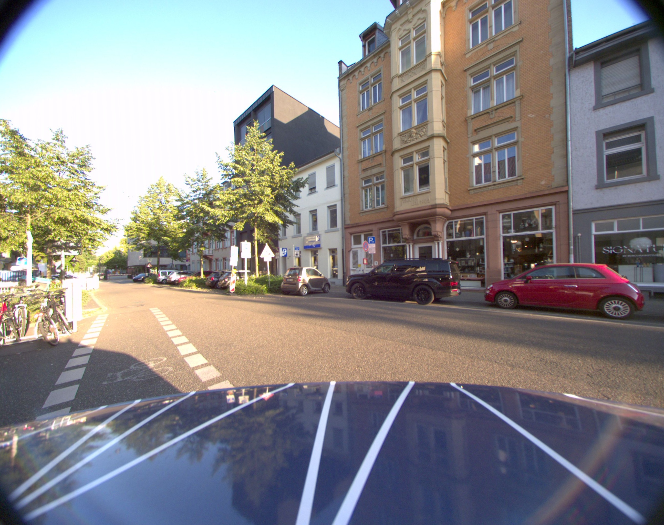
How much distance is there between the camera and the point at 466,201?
12.0 m

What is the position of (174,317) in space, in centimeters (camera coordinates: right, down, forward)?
(-540, 178, 793)

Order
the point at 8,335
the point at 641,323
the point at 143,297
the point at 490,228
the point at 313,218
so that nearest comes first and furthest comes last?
1. the point at 8,335
2. the point at 641,323
3. the point at 490,228
4. the point at 143,297
5. the point at 313,218

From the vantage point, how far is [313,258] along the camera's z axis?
20.4 m

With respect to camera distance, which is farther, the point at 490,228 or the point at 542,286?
the point at 490,228

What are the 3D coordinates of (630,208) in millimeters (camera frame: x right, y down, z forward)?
(10767, -2064, 8440)

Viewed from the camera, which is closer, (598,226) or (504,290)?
(504,290)

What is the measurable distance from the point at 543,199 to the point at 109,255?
10870cm

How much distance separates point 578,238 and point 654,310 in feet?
10.4

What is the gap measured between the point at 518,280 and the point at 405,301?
3692 millimetres

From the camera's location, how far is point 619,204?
865 cm

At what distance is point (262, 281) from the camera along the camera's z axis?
14897 millimetres

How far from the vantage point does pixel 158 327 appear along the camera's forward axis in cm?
670

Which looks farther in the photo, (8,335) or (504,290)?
(504,290)

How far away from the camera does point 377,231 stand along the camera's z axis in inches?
612

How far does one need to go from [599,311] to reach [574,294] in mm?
631

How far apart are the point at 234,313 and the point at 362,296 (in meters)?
5.25

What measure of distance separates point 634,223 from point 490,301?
6232 mm

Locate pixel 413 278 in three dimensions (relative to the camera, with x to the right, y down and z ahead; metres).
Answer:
(3.02, 0.49, 8.80)

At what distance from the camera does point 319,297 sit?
12326mm

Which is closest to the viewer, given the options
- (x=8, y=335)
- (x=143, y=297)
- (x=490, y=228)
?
(x=8, y=335)

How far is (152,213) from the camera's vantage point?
32.0 meters

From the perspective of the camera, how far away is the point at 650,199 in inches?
322
